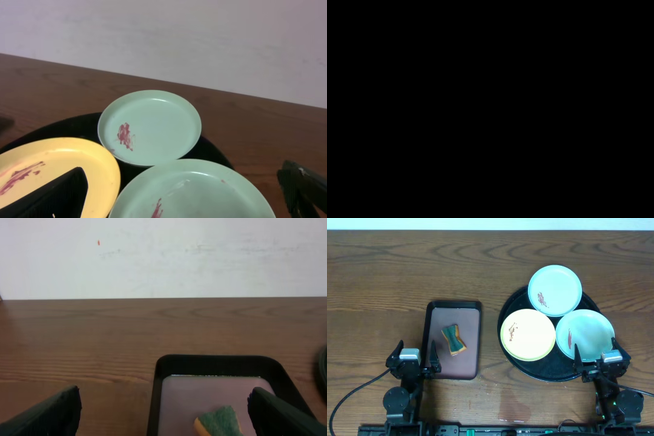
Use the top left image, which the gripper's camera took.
How far is the yellow plate near (43, 172) displaced sideways from the gripper fingers in centimetres? No need to be exact. left by 19 cm
What's the depth to the yellow plate near (43, 172) in centimetres? No need to be exact. approx. 27 cm
